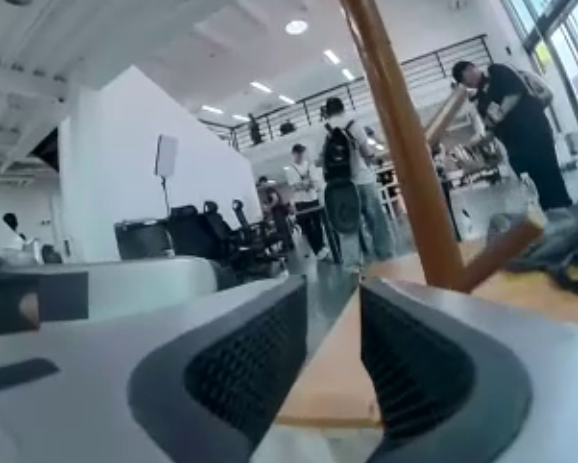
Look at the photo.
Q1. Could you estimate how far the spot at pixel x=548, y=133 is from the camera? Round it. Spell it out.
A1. five feet

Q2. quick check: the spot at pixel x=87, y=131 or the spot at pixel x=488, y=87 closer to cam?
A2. the spot at pixel x=488, y=87

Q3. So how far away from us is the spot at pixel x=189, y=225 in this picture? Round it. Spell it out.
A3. twelve feet

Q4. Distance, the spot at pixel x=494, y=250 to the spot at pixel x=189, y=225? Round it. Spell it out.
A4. twelve feet

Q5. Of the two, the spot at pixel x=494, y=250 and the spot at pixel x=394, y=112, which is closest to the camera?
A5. the spot at pixel x=494, y=250

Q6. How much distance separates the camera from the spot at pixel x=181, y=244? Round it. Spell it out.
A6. eleven feet

